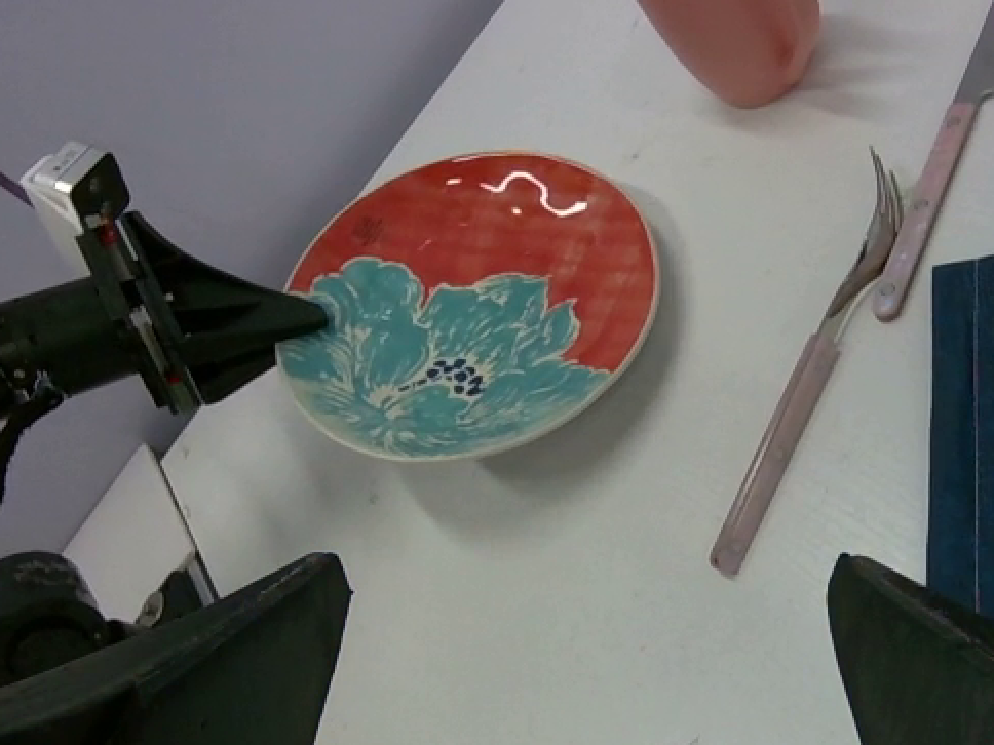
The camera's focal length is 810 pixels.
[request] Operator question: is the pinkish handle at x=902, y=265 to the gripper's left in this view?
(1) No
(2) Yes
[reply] 1
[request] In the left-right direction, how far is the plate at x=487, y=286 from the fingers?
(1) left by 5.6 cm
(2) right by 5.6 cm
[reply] 1
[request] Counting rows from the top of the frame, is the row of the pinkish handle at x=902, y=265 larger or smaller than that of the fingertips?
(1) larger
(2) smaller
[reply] 2
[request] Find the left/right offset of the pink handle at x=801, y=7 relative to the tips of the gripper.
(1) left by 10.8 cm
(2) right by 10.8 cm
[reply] 2
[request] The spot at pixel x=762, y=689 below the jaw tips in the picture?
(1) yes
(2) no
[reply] 1
